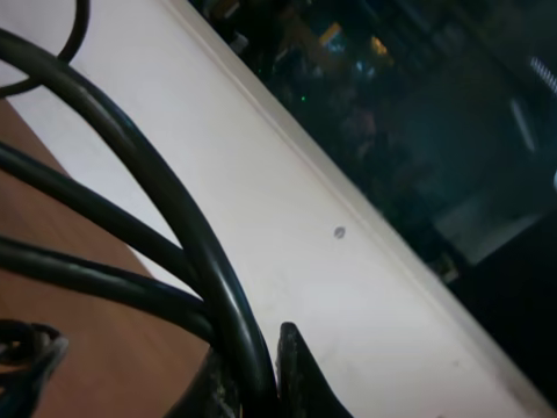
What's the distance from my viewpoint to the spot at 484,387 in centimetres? 59.8
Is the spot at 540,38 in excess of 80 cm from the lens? no
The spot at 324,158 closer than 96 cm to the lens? yes
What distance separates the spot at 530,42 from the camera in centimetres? 56.7
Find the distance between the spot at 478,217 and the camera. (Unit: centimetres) 61.2
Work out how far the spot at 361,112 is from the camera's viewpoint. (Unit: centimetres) 64.1
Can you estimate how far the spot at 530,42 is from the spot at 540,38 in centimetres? 1.2
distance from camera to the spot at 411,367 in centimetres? 62.2
